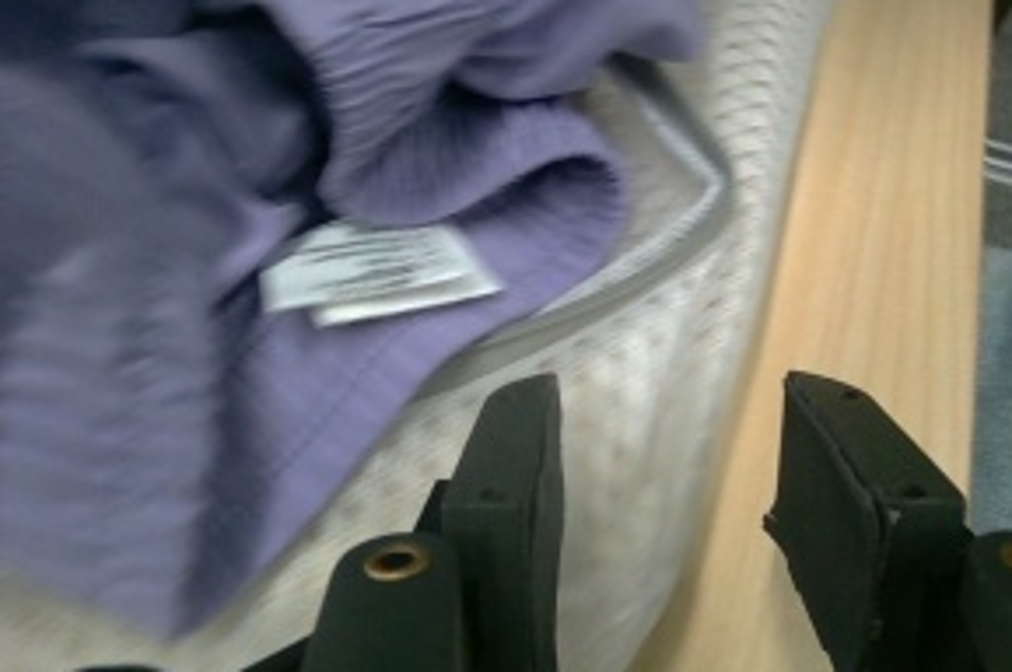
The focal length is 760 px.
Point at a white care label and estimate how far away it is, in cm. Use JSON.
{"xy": [376, 271], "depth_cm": 12.1}
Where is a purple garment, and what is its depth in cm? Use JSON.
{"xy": [120, 351], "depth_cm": 11.5}
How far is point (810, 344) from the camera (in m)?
0.150
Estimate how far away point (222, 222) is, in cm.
13.1
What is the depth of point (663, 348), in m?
0.132
